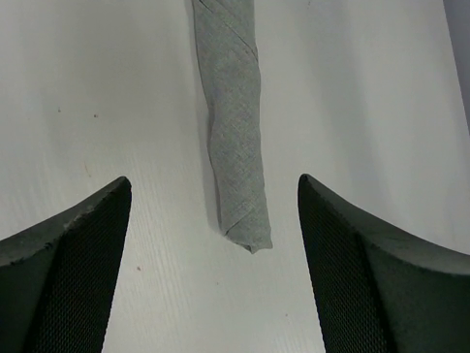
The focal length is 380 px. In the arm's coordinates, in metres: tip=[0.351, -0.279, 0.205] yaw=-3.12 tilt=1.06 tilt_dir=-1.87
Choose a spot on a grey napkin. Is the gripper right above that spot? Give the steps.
Grey napkin: pixel (223, 0)
Going straight down, the gripper lands at: (100, 169)
Error right in the image ≈ 0.103 m
Error up in the image ≈ 0.157 m
Image right, in the arm's axes = (cos(yaw), sin(yaw)) = (cos(-3.12), sin(-3.12)) = (-1.000, -0.022)
Image up, in the arm's axes = (-sin(yaw), cos(yaw)) = (0.022, -1.000)
Move = error right × image right + error up × image up = 0.103 × (-1.000, -0.022) + 0.157 × (0.022, -1.000) = (-0.100, -0.159) m
New position = tip + move = (0.351, -0.279) + (-0.100, -0.159) = (0.251, -0.438) m
Distance to move = √((-0.100)² + (-0.159)²) = 0.188 m
Lined up (within 0.02 m)? 0.188 ≥ 0.02, so no
